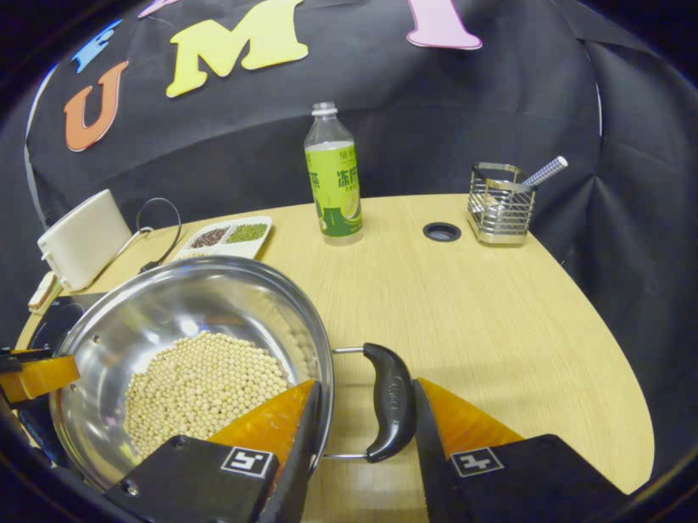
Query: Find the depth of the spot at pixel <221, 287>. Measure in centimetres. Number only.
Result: 24.6
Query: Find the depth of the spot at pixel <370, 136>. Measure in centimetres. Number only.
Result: 54.0
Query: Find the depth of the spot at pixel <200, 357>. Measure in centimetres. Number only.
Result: 22.3
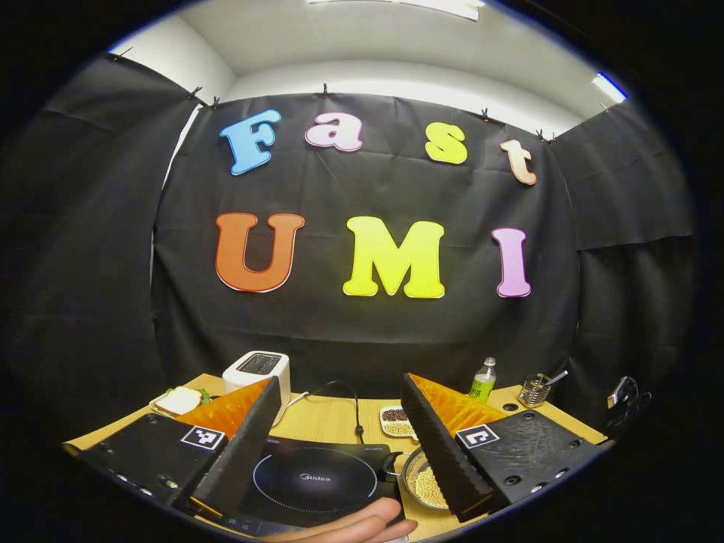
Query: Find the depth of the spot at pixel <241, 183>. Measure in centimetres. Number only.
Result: 73.5
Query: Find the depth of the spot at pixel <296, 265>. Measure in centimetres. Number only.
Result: 73.8
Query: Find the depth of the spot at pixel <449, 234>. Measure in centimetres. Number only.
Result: 79.4
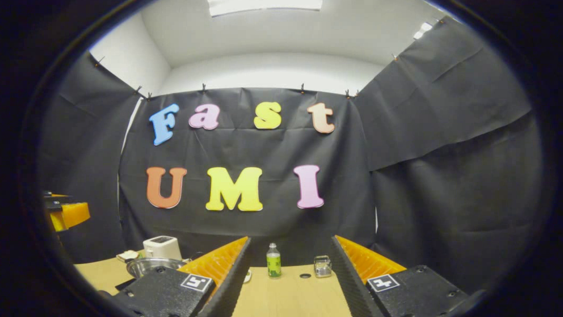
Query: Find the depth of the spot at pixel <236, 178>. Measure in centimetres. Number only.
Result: 104.1
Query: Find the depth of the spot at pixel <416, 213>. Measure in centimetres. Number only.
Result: 62.4
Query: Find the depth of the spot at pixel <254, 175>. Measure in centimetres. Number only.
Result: 106.3
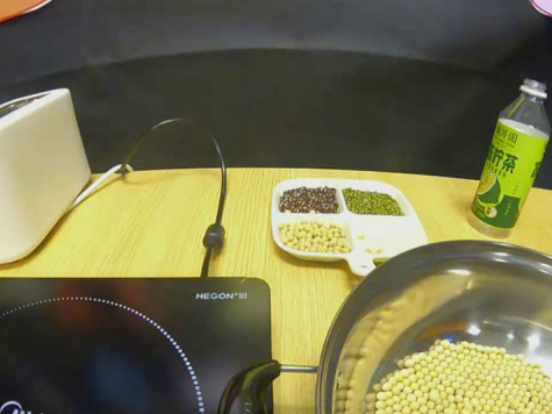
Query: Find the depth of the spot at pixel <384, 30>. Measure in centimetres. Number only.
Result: 48.9
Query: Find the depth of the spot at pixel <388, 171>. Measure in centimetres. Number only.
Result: 60.9
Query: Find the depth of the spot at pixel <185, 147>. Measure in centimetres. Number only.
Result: 56.5
